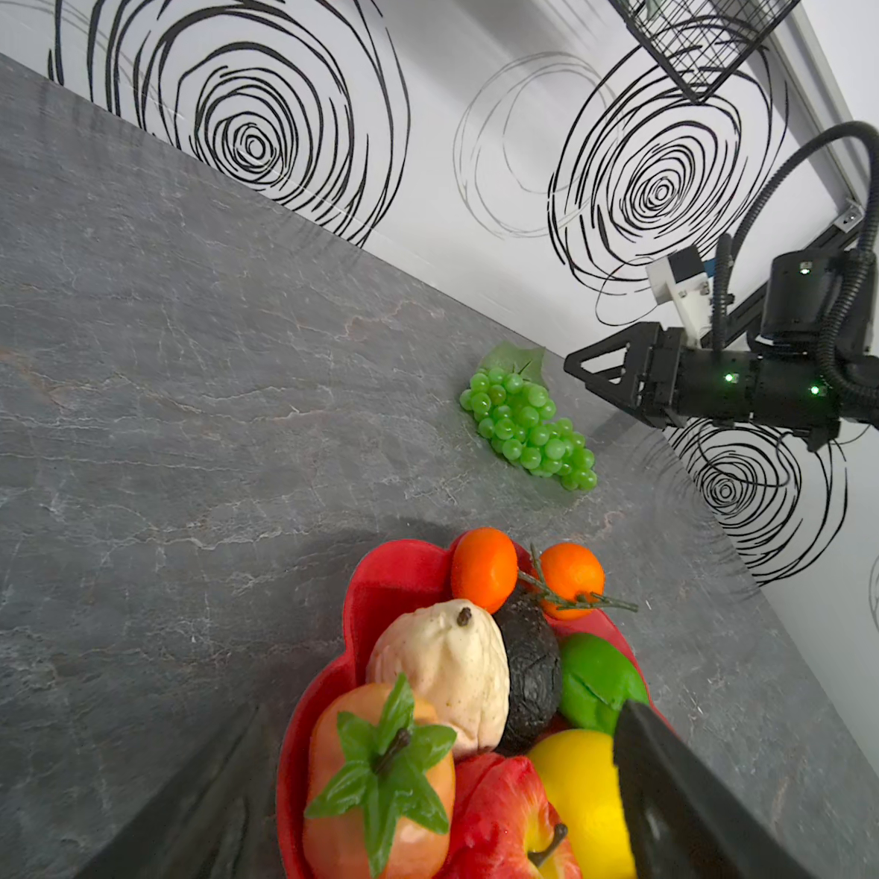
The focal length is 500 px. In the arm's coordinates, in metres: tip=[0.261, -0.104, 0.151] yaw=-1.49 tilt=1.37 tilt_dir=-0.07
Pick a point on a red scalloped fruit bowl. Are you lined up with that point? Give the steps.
Red scalloped fruit bowl: at (402, 572)
Going straight down, the gripper lands: below the picture
Error right in the picture ~ 0.054 m
Error up in the picture ~ 0.114 m
Picture right, in the arm's axes = (cos(yaw), sin(yaw)) = (cos(-1.49), sin(-1.49)) = (0.081, -0.997)
Picture up, in the arm's axes = (-sin(yaw), cos(yaw)) = (0.997, 0.081)
Move = error right * picture right + error up * picture up = 0.054 * (0.081, -0.997) + 0.114 * (0.997, 0.081) = (0.118, -0.045) m
Goal = tip + move = (0.261, -0.104) + (0.118, -0.045) = (0.379, -0.149) m
Distance to move = sqrt(0.118**2 + (-0.045)**2) = 0.126 m
Lined up (within 0.02 m)? 0.126 >= 0.02, so no
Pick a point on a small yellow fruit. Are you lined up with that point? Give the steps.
Small yellow fruit: at (572, 759)
Going straight down, the gripper lands: below the picture
Error right in the picture ~ 0.145 m
Error up in the picture ~ 0.046 m
Picture right, in the arm's axes = (cos(yaw), sin(yaw)) = (cos(-1.49), sin(-1.49)) = (0.081, -0.997)
Picture up, in the arm's axes = (-sin(yaw), cos(yaw)) = (0.997, 0.081)
Move = error right * picture right + error up * picture up = 0.145 * (0.081, -0.997) + 0.046 * (0.997, 0.081) = (0.058, -0.141) m
Goal = tip + move = (0.261, -0.104) + (0.058, -0.141) = (0.319, -0.245) m
Distance to move = sqrt(0.058**2 + (-0.141)**2) = 0.152 m
Lined up (within 0.02 m)? 0.152 >= 0.02, so no
